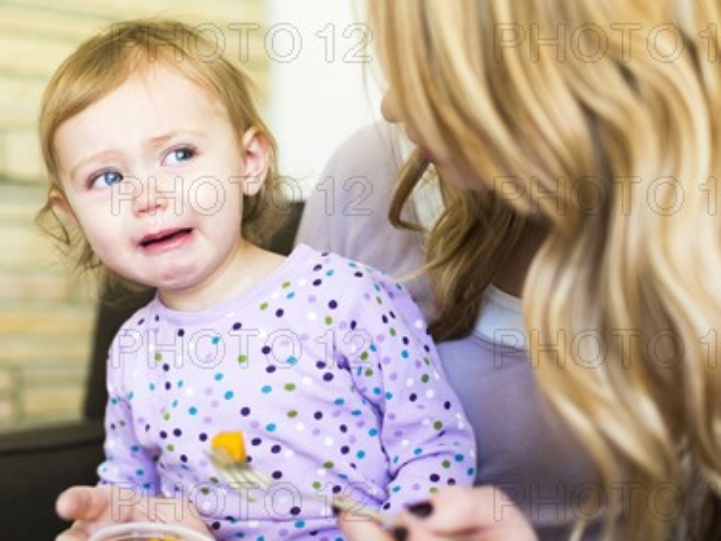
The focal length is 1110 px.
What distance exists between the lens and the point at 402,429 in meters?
0.99

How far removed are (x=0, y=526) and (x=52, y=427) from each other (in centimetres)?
18

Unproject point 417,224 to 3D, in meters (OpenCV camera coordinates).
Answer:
(0.06, -0.05, 1.20)

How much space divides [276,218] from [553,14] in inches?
22.7

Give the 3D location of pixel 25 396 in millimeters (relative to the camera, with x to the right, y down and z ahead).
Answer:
(-563, 212, 1829)

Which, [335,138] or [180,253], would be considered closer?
[180,253]

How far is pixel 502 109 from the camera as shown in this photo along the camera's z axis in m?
0.81

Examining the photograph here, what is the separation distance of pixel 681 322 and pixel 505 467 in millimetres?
335

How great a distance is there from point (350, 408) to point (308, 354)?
0.06 meters

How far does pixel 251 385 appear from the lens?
101 centimetres

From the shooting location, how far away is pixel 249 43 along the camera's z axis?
200 centimetres

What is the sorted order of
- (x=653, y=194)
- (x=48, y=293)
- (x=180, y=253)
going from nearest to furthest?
(x=653, y=194) → (x=180, y=253) → (x=48, y=293)

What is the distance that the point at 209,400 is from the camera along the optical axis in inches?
39.9

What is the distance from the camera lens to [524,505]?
107 centimetres

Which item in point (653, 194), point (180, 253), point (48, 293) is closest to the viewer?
point (653, 194)

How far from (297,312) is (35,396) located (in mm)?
961

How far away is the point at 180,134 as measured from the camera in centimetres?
103

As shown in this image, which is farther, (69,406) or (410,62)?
(69,406)

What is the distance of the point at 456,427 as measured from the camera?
1.00 meters

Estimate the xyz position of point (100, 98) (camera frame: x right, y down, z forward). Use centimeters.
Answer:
(-24, -16, 102)

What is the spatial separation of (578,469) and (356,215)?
402mm

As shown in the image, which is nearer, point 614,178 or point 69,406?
point 614,178

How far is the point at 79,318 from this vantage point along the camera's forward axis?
1.87m
